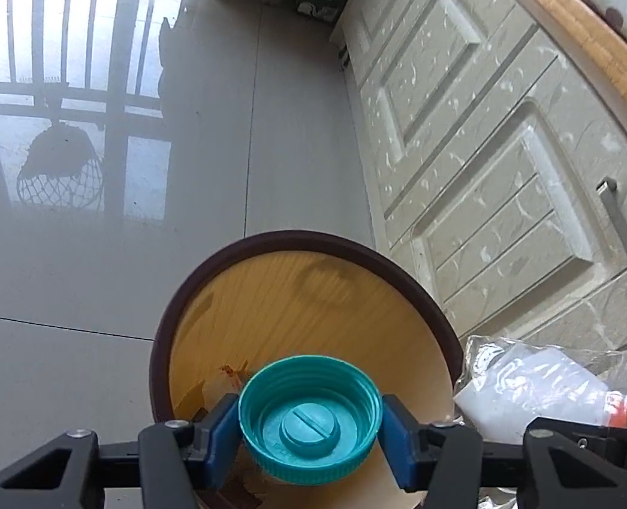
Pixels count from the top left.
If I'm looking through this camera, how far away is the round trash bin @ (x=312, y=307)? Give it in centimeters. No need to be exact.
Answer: 43 cm
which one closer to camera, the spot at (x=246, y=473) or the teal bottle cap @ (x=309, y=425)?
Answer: the teal bottle cap @ (x=309, y=425)
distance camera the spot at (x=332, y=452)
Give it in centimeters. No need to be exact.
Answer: 13 cm
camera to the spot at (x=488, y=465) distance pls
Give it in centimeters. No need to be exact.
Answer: 9 cm
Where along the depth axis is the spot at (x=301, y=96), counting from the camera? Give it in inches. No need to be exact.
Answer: 36 in
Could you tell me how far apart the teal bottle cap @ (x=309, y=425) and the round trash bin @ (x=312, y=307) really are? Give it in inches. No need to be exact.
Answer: 11 in
